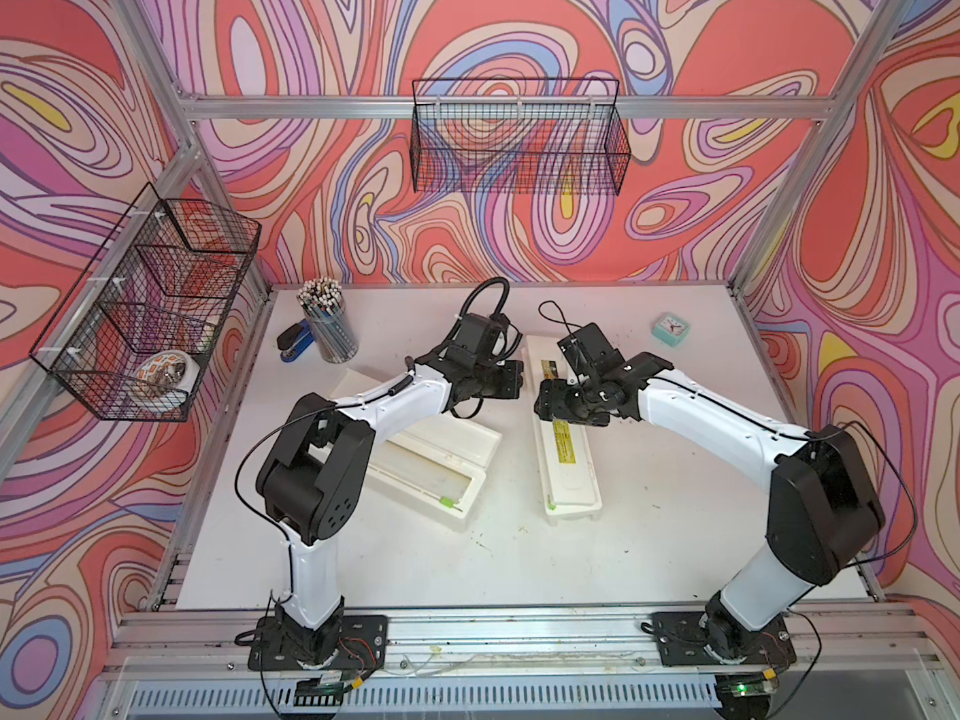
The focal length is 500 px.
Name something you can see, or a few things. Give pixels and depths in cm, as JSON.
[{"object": "cup of pencils", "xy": [322, 299], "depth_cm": 95.3}, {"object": "aluminium front rail", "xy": [526, 667], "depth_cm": 73.6}, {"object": "tape roll in basket", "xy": [167, 369], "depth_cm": 74.3}]
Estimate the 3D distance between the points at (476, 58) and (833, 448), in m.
0.792
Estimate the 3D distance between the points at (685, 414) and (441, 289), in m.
0.808
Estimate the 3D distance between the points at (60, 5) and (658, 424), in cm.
96.4
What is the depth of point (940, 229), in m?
0.718
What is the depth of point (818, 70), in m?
0.878
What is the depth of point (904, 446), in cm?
78.0
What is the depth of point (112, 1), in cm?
75.9
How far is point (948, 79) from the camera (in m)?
0.715
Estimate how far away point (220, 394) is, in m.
1.076
